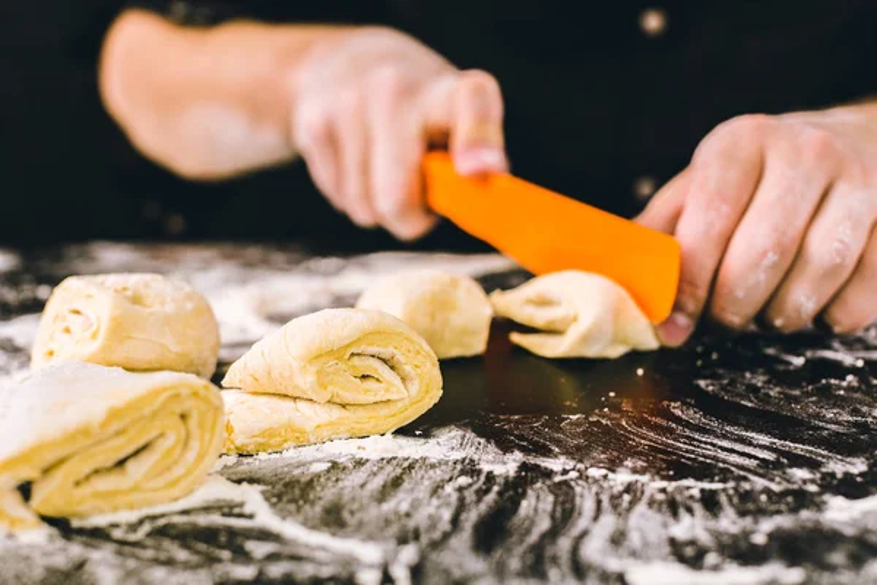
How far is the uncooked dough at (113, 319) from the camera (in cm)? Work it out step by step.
Opposite edges: (39, 321), (220, 330)
True size ≈ 7.1 cm
Size in pixels = √((220 - 39)² + (330 - 321)²) = 181 px
Focal length ≈ 1340 px
Distance from the camera = focal length · true size / size in pixels = 1340 · 7.1 / 181 = 52.6 cm
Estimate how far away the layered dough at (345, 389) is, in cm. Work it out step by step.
Opposite edges: (221, 394), (438, 360)
True size ≈ 7.9 cm
Size in pixels = √((438 - 221)² + (394 - 360)²) = 220 px
Distance from the camera = focal length · true size / size in pixels = 1340 · 7.9 / 220 = 48.1 cm
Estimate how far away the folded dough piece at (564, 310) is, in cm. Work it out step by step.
Opposite edges: (495, 314), (644, 315)
True size ≈ 6.3 cm
Size in pixels = √((644 - 495)² + (315 - 314)²) = 149 px
Distance from the camera = focal length · true size / size in pixels = 1340 · 6.3 / 149 = 56.7 cm
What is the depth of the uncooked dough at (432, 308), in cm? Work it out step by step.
Opposite edges: (375, 281), (486, 349)
True size ≈ 5.5 cm
Size in pixels = √((486 - 375)² + (349 - 281)²) = 130 px
Distance from the camera = focal length · true size / size in pixels = 1340 · 5.5 / 130 = 56.7 cm
